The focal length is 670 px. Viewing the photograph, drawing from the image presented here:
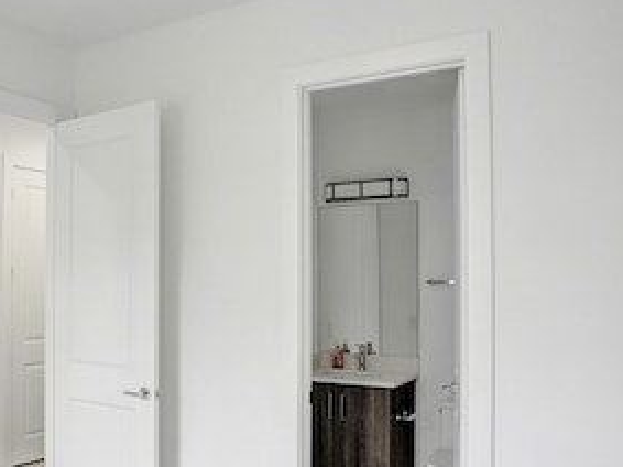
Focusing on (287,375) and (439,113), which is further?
(439,113)

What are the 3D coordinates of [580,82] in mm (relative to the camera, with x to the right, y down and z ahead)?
(946, -540, 2649)

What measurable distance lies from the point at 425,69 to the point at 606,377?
4.48ft

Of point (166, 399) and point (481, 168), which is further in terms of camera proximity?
point (166, 399)

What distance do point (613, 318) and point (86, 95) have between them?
2826 millimetres

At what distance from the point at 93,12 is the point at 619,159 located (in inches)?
95.1

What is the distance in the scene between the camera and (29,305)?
16.3 ft

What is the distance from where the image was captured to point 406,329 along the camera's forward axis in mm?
4489

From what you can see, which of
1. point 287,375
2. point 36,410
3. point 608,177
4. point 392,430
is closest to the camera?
point 608,177

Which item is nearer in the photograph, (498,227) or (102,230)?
(498,227)

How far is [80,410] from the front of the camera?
3.38m

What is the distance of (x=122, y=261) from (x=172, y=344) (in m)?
0.51

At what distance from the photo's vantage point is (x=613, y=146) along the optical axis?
8.49 ft

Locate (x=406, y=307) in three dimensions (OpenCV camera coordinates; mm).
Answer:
(585, 487, 4500)

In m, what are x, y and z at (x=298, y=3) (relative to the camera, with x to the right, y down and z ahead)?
(-0.08, -1.05, 3.16)

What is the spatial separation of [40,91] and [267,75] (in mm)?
1294

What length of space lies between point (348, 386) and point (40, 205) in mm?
2834

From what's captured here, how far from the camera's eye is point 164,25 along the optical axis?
11.4ft

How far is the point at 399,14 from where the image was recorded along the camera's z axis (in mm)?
2966

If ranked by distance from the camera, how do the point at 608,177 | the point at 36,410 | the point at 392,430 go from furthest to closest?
the point at 36,410, the point at 392,430, the point at 608,177

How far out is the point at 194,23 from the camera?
11.2ft

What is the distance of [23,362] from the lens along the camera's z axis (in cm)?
487

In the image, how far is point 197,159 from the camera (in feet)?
11.0
